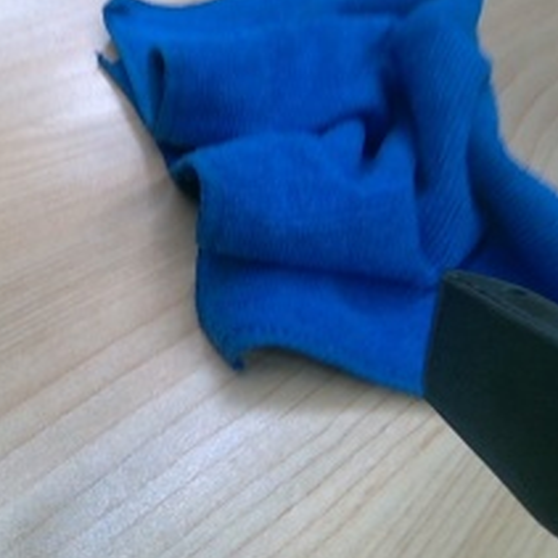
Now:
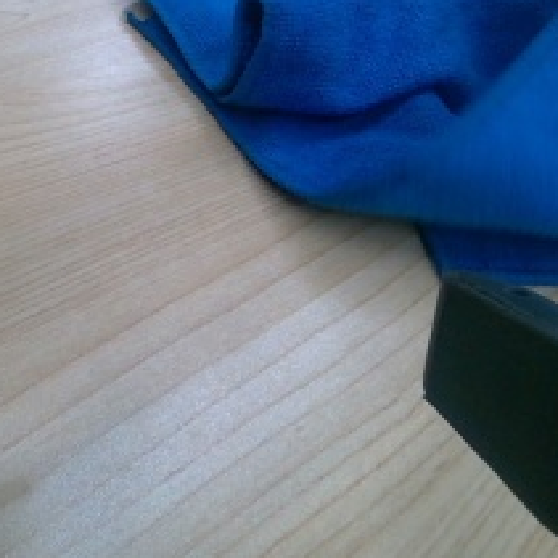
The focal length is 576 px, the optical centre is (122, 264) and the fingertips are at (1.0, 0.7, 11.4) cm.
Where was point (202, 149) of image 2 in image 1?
[146, 189]
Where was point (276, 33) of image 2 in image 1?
[181, 82]
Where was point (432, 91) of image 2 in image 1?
[357, 120]
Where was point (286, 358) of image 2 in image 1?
[222, 392]
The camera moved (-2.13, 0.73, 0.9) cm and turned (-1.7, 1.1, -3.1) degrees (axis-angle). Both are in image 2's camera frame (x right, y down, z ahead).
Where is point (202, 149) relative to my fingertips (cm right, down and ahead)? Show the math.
Match in image 1: (146, 189)
Lens distortion: small
With the camera's turn undone = (146, 189) rotated by (1.7, -1.1, 3.1) degrees = (140, 173)
Shift in x = 140 − 202 = -62 px
Pixels from centre = 140 − 122 = 18 px
Depth = (focal length × move right − pixels from centre × move ahead) ÷ shift = (576 × (-2.13) − 18 × 0.9) ÷ (-62) = (-1226.88 − 16.2) ÷ (-62) = -1243.08 ÷ (-62) = 20.0 cm
Right of the camera = (x − centre x) × depth ÷ focal length = (202 − 122) × 20.0 ÷ 576 = 2.8 cm
Down from the camera = (y − centre y) × depth ÷ focal length = (149 − 264) × 20.0 ÷ 576 = -4.0 cm
From the fingertips = (right, down, depth) − fingertips = (2.8, -4.0, 20.0) − (1.0, 0.7, 11.4) = (1.8, -4.7, 8.6) cm
Between the fingers? no
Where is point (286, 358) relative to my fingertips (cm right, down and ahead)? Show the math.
Match in image 1: (222, 392)
Lens distortion: small
With the camera's turn undone = (222, 392) rotated by (1.7, -1.1, 3.1) degrees = (204, 379)
Shift in x = 204 − 286 = -82 px
Pixels from centre = 204 − 122 = 82 px
Depth = (focal length × move right − pixels from centre × move ahead) ÷ shift = (576 × (-2.13) − 82 × 0.9) ÷ (-82) = (-1226.88 − 73.8) ÷ (-82) = -1300.68 ÷ (-82) = 15.9 cm
Right of the camera = (x − centre x) × depth ÷ focal length = (286 − 122) × 15.9 ÷ 576 = 4.5 cm
Down from the camera = (y − centre y) × depth ÷ focal length = (358 − 264) × 15.9 ÷ 576 = 2.6 cm
From the fingertips = (right, down, depth) − fingertips = (4.5, 2.6, 15.9) − (1.0, 0.7, 11.4) = (3.5, 1.9, 4.5) cm
Between the fingers? no
